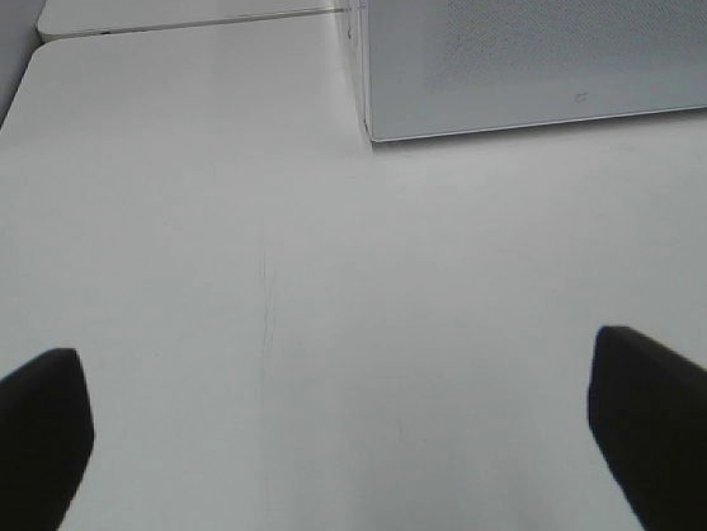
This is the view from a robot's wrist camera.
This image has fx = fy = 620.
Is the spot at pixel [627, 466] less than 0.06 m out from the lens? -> No
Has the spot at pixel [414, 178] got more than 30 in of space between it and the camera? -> No
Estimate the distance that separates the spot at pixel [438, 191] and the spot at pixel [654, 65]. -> 184 mm
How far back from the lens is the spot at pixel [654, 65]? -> 469 mm
